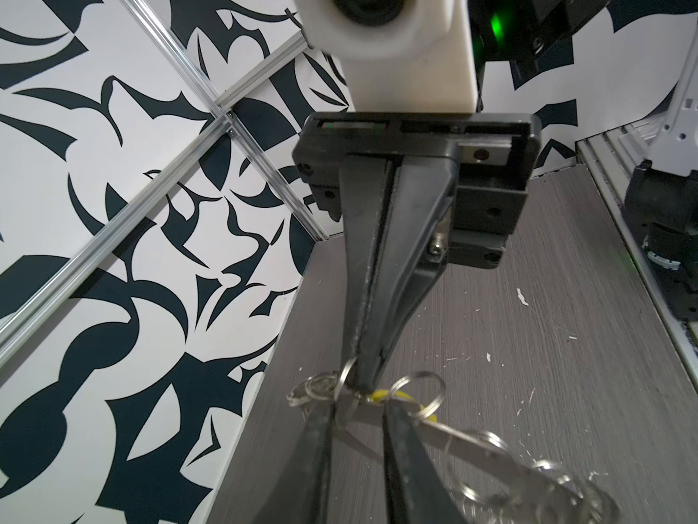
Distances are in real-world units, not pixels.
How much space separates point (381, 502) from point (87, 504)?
440 mm

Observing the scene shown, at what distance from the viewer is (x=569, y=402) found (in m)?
0.366

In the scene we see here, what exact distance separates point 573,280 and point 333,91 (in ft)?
1.922

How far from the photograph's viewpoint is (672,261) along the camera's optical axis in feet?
1.223

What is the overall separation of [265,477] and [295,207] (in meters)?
0.646

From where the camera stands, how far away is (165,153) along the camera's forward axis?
63.3 cm

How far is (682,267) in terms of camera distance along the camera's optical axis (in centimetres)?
37.1

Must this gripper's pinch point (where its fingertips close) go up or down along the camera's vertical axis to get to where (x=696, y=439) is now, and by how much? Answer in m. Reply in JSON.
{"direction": "down", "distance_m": 0.122}

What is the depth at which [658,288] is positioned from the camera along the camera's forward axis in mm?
382

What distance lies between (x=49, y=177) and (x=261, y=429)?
553 millimetres

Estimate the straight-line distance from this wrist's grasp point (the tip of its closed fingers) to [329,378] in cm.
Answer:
2.2

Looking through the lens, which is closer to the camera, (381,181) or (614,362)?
(381,181)

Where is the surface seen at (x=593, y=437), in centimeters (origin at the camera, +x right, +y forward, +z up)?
(28.2, 33.7, -18.8)

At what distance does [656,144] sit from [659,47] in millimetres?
335

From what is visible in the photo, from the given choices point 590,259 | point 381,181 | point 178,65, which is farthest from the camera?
point 178,65

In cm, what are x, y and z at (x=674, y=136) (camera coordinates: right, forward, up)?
(34.3, 29.4, 12.3)

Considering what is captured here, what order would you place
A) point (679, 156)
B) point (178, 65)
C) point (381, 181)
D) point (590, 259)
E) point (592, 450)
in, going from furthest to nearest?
point (178, 65), point (590, 259), point (592, 450), point (679, 156), point (381, 181)

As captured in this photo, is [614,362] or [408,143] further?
[614,362]

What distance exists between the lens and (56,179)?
48.0 cm

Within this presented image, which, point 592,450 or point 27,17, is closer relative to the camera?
point 592,450

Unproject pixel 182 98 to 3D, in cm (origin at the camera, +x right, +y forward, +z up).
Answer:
(-39.2, 68.2, 36.2)

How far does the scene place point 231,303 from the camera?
2.325ft

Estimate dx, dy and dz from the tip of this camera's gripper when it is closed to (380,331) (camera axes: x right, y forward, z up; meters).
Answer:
(0.010, 0.004, 0.026)

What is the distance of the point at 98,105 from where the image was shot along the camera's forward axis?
540mm

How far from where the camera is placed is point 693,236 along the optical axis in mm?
339

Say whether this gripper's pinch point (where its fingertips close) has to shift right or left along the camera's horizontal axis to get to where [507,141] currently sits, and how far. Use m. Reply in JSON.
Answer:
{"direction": "right", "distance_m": 0.059}

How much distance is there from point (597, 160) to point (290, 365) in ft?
2.464
